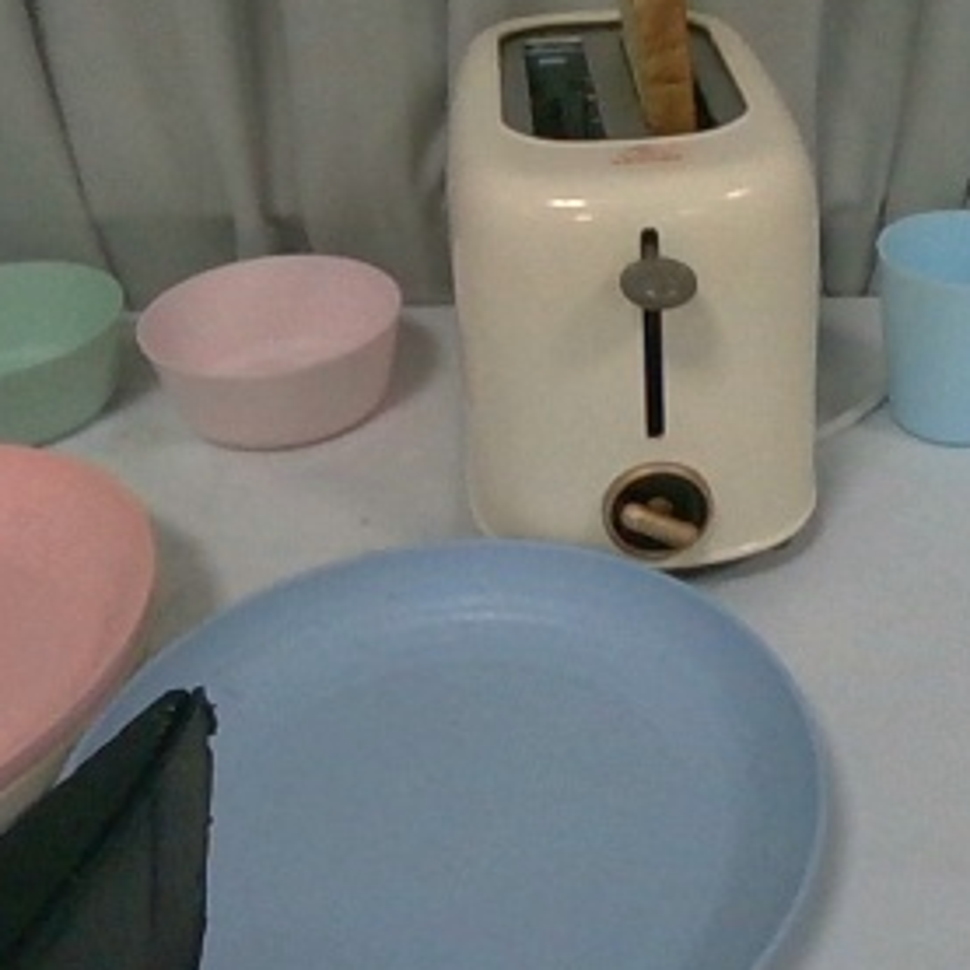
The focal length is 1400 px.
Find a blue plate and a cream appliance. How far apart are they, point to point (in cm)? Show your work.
Blue plate: pixel (520, 786), depth ≈ 43.1 cm
Cream appliance: pixel (635, 271), depth ≈ 44.0 cm
Difference in the image plane ≈ 16.4 cm
Depth difference = 44.0 - 43.1 = 0.9 cm
Distance = √(difference in the image plane² + depth difference²) = √(16.4² + 0.9²) = 16.4 cm
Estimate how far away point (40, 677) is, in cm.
47.9
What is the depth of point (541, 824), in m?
0.418
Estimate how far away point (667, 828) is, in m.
0.413
